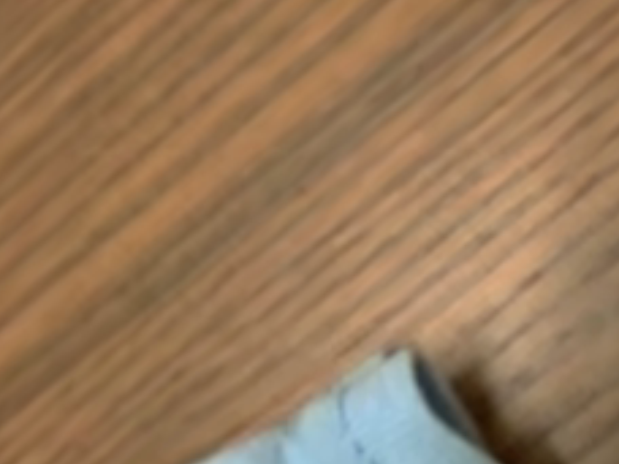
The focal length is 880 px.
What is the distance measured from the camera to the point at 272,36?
0.119 m

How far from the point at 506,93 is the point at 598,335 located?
3.1cm

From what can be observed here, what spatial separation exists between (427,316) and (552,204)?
0.065 feet

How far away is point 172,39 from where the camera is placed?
125mm

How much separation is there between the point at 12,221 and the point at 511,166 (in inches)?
2.80

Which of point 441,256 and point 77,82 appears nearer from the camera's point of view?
point 441,256

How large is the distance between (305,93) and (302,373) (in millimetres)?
36

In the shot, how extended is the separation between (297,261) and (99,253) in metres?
0.029

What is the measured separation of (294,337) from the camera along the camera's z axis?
11.0 cm

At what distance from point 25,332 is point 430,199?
6.0cm

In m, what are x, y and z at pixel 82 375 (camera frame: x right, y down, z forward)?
(-0.030, 0.019, 0.121)

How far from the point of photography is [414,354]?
0.337 feet

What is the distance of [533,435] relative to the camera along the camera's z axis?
9.7 centimetres

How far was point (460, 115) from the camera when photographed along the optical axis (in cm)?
10.8

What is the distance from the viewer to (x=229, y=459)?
0.360 feet

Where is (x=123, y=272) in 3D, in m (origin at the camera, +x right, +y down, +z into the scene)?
(-0.024, 0.006, 0.122)

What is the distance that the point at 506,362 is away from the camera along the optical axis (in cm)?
10.0

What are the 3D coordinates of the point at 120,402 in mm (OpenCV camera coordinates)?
(-24, 23, 118)

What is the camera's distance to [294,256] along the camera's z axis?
0.369 ft

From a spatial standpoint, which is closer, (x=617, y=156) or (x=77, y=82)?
(x=617, y=156)
